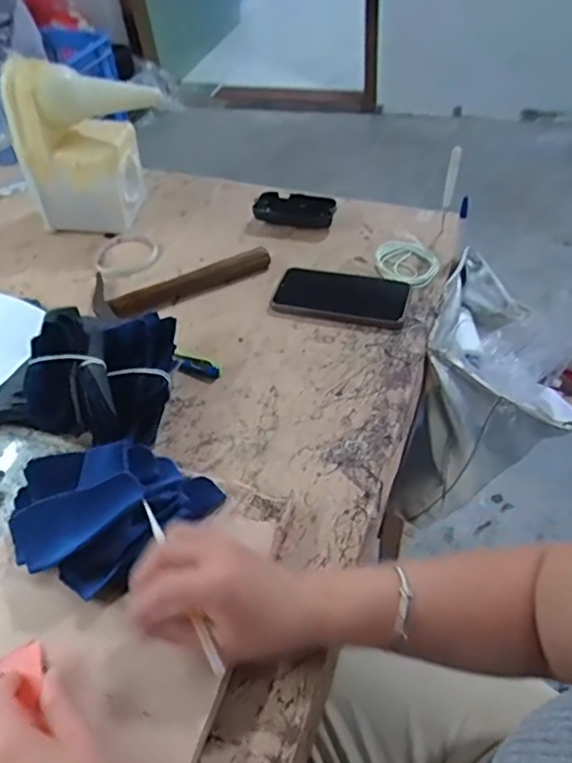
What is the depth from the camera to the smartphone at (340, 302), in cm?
68.8
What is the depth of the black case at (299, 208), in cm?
79.9
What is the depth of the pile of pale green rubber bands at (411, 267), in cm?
71.9
